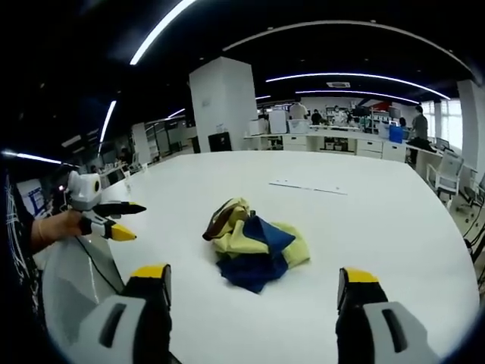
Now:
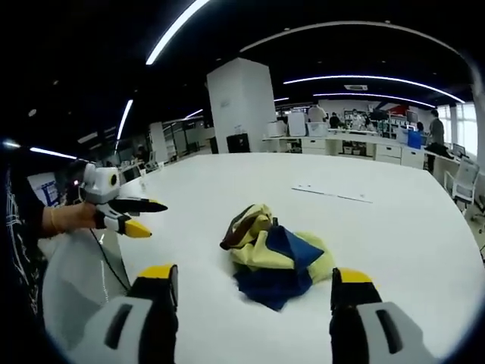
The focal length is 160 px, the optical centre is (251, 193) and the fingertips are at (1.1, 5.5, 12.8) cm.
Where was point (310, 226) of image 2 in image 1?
[286, 217]
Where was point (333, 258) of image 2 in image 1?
[306, 244]
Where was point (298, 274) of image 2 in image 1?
[273, 258]
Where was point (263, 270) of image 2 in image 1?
[241, 255]
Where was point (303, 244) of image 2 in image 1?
[277, 231]
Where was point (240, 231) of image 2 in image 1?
[219, 223]
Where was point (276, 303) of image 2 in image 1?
[255, 286]
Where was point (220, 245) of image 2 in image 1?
[203, 236]
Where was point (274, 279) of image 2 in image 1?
[251, 264]
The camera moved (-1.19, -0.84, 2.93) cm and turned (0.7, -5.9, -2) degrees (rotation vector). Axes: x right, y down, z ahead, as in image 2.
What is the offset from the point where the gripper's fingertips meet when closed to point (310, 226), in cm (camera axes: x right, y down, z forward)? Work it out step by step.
Same point in image 1: (286, 217)
Lens distortion: small
With the camera's turn undone = (286, 217) rotated by (-0.7, 5.9, 2) degrees = (303, 221)
Disparity in x = 303 - 310 = -7 px, too small to triangulate
Estimated depth: about 35.4 cm
Right of the camera: about 14.0 cm
Down from the camera: about 7.7 cm
Offset = (right, down, depth) - fingertips = (14.0, 7.7, 35.4) - (1.1, 5.5, 12.8) = (12.9, 2.2, 22.6) cm
Would closing now pinch that exact spot? no
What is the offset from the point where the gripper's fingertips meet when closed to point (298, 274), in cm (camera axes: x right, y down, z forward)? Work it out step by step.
Same point in image 1: (273, 258)
Lens distortion: too large to triangulate
Estimated depth: about 20.1 cm
Right of the camera: about 6.7 cm
Down from the camera: about 11.6 cm
Offset = (right, down, depth) - fingertips = (6.7, 11.6, 20.1) - (1.1, 5.5, 12.8) = (5.6, 6.1, 7.3) cm
Would closing now pinch that exact spot? no
